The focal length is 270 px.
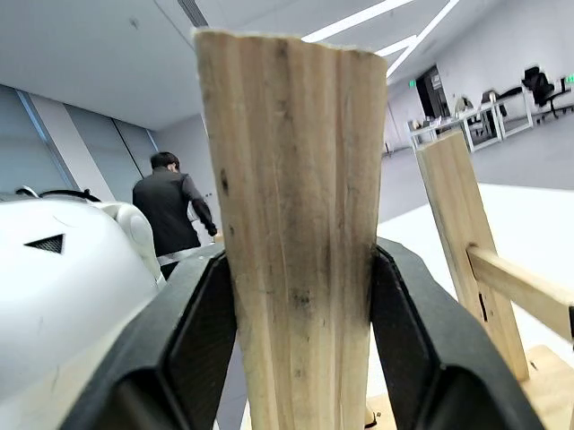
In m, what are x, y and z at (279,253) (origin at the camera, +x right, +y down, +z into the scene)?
(-0.005, 0.007, 0.074)

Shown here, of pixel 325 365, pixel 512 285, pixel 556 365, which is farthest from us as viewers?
pixel 556 365

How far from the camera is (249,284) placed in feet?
0.25

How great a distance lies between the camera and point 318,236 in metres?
0.07

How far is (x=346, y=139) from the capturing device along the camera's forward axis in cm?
6.8

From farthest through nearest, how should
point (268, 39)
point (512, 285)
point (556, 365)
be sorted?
1. point (556, 365)
2. point (512, 285)
3. point (268, 39)

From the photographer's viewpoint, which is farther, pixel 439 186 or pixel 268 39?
pixel 439 186

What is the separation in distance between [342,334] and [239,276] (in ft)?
0.12

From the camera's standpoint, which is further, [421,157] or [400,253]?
[421,157]

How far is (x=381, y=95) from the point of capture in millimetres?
69

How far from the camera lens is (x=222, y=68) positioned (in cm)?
6.1

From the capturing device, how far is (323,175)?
0.07 meters

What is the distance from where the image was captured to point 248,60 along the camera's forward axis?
0.06 metres

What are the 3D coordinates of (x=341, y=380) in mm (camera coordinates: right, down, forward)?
(14, 52, 93)

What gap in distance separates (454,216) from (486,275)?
44mm

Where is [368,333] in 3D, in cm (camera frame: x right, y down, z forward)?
(2.3, 3.5, 8.9)

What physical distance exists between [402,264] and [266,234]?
0.04 m

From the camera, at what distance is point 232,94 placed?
6.2cm

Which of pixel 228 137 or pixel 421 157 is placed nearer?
pixel 228 137

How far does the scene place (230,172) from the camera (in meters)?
0.07

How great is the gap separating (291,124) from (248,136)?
1.0 cm
